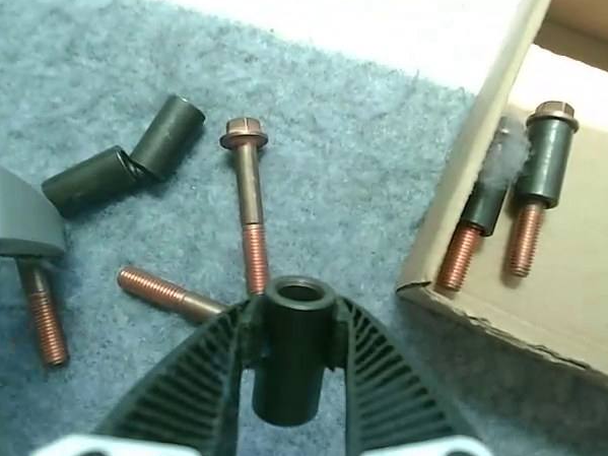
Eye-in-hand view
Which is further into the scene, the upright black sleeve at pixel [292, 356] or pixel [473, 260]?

pixel [473, 260]

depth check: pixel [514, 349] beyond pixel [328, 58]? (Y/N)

N

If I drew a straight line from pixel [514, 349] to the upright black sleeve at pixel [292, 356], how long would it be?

11.3 centimeters

